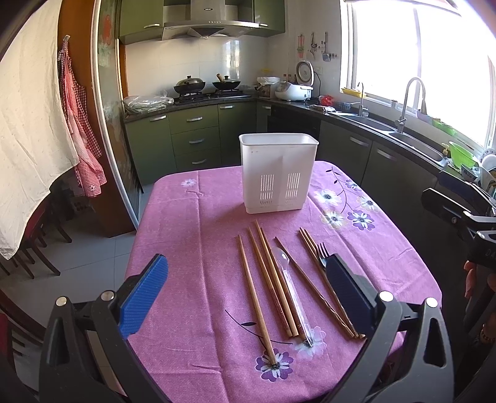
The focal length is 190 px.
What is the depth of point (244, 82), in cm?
203.5
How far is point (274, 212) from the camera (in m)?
0.413
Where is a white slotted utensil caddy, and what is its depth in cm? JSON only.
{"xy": [276, 161], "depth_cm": 33.4}
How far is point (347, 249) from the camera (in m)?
0.320
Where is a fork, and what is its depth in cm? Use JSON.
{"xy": [322, 254], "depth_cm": 30.7}
